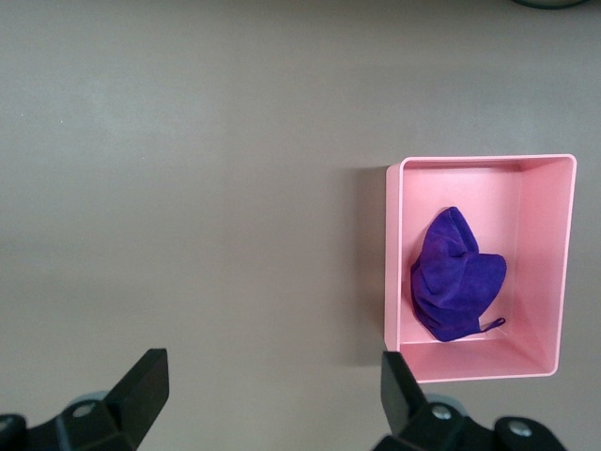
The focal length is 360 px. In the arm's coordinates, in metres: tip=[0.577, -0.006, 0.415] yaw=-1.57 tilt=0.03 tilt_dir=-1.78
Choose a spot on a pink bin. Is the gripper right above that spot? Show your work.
Pink bin: at (395, 263)
Spot straight below the gripper: (284, 232)
Offset right in the image ≈ 0.156 m
Offset up in the image ≈ -0.037 m
Image right, in the arm's axes = (cos(yaw), sin(yaw)) = (cos(-1.57), sin(-1.57)) = (0.001, -1.000)
Image up, in the arm's axes = (-sin(yaw), cos(yaw)) = (1.000, 0.001)
Move = offset right × image right + offset up × image up = 0.156 × (0.001, -1.000) + (-0.037) × (1.000, 0.001) = (-0.037, -0.156) m
Goal = tip + move = (0.577, -0.006) + (-0.037, -0.156) = (0.540, -0.162) m
Length of the move = √((-0.037)² + (-0.156)²) = 0.160 m
Lined up (within 0.02 m)? 0.160 ≥ 0.02, so no
